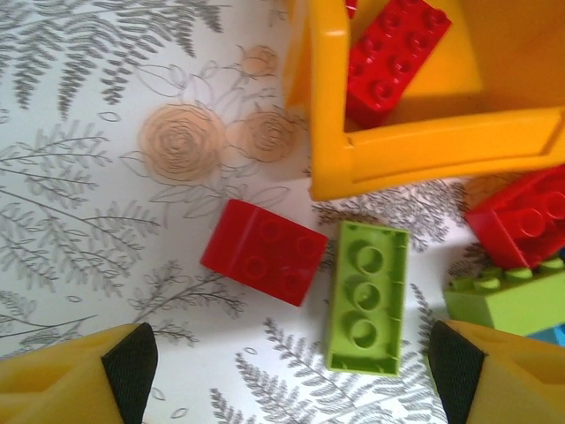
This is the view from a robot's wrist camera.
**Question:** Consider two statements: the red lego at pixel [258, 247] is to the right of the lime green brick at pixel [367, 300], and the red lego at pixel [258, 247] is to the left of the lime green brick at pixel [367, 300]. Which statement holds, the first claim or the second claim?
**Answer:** the second claim

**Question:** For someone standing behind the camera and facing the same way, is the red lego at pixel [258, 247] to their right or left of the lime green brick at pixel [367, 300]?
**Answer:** left

